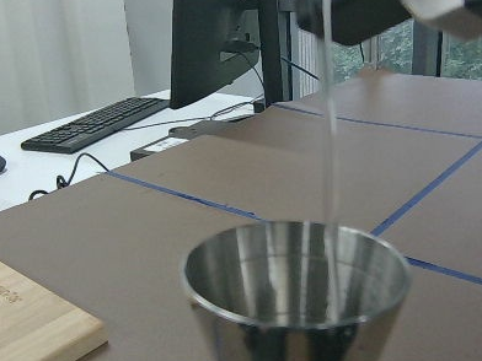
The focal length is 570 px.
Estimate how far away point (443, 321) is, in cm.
44.2
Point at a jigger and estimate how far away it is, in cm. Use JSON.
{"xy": [296, 344], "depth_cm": 14.7}
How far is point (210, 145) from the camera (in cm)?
90.0
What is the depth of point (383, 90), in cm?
119.4
